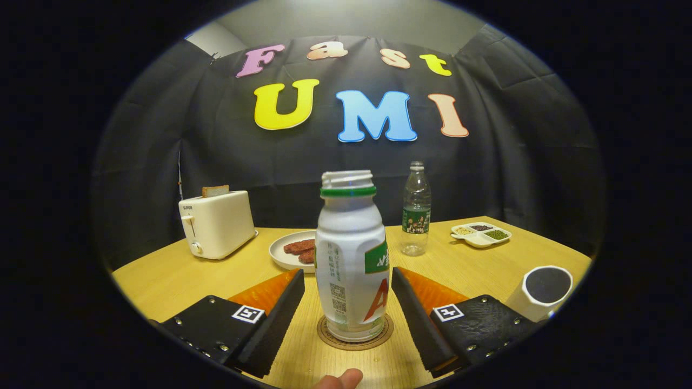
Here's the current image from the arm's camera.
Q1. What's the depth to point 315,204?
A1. Estimated at 0.708 metres.

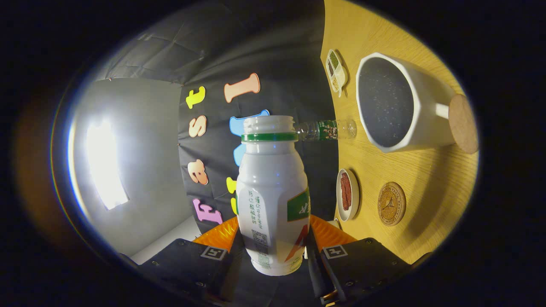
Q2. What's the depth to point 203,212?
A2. Estimated at 1.117 metres.

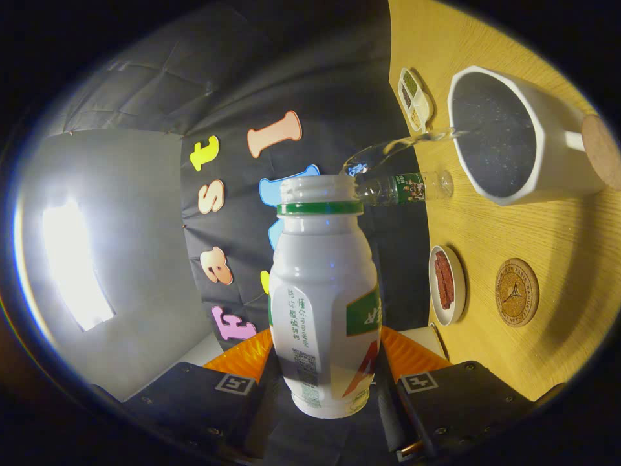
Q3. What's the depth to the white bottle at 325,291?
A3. Estimated at 0.078 metres.

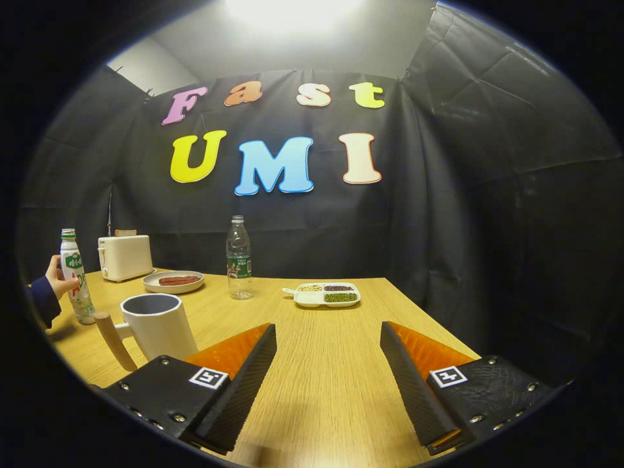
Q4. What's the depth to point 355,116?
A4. Estimated at 0.849 metres.

